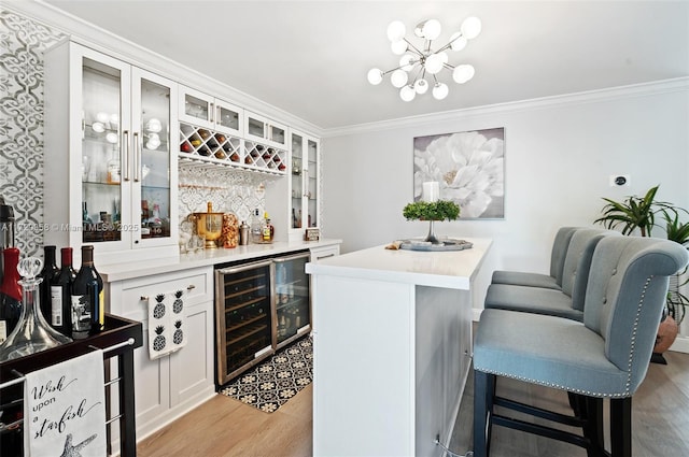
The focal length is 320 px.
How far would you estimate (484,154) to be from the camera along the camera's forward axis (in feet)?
11.3

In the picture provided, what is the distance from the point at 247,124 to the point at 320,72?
2.60 feet

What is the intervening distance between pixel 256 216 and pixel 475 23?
8.21 feet

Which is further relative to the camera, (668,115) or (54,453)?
(668,115)

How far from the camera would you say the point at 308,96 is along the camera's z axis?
9.88 feet

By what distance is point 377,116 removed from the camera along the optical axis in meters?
3.72

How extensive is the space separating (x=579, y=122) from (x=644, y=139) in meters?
0.53

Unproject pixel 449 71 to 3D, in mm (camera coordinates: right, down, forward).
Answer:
(844, -1264, 2564)

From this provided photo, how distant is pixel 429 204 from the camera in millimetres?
1766

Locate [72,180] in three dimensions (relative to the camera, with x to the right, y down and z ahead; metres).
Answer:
(-1.41, -0.25, 1.66)

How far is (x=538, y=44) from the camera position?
2.13 m

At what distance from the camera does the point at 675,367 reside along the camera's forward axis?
8.27ft

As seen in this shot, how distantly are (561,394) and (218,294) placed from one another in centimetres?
244

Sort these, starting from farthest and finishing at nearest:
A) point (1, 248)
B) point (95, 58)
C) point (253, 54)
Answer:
point (253, 54) → point (95, 58) → point (1, 248)

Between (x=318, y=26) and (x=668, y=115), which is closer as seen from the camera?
(x=318, y=26)

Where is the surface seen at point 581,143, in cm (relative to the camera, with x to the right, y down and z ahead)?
(230, -83, 310)

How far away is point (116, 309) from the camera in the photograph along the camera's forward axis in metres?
1.62

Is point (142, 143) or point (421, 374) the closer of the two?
point (421, 374)

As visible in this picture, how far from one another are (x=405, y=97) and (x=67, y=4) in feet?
6.34

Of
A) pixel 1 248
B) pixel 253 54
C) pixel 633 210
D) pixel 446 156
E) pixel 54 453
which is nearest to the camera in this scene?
pixel 54 453

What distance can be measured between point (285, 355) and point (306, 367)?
0.27 m

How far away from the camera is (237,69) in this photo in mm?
2422

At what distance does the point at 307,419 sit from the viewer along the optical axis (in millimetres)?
1903
